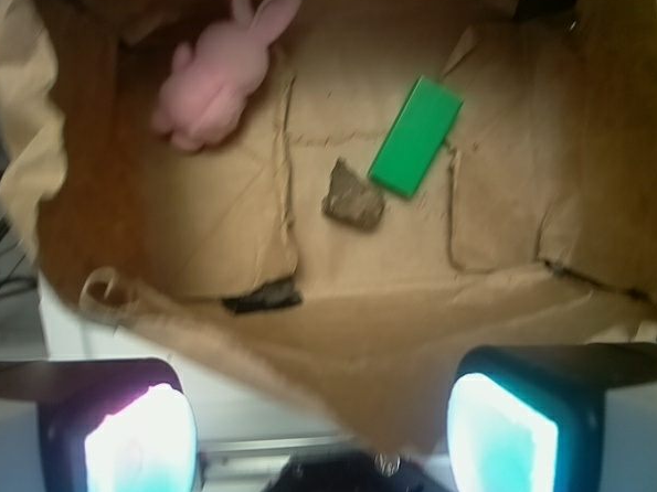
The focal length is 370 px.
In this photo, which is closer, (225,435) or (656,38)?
(656,38)

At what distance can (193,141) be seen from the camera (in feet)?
0.680

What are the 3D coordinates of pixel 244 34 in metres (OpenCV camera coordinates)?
(-0.042, -0.107, 0.179)

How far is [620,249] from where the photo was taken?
185 mm

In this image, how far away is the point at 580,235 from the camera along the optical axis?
209 mm

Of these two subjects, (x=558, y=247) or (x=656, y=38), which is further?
(x=558, y=247)

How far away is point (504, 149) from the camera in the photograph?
0.224 meters

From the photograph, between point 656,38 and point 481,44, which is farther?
point 481,44

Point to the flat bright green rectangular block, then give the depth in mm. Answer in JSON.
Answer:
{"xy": [415, 135], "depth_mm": 210}

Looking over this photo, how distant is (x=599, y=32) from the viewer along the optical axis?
175 mm

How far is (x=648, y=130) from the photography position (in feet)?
0.519

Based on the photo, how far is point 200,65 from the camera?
18.0 centimetres

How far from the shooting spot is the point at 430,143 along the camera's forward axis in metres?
0.211

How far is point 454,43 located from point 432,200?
94 millimetres

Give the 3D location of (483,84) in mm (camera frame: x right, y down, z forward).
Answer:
(93, -97, 219)

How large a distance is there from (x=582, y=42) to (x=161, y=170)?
25.3 cm

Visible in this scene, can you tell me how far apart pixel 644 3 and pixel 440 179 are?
0.416 feet

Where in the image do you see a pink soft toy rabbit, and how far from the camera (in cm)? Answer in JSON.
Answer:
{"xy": [218, 72], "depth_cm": 18.1}

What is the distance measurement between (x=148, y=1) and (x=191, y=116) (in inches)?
2.35
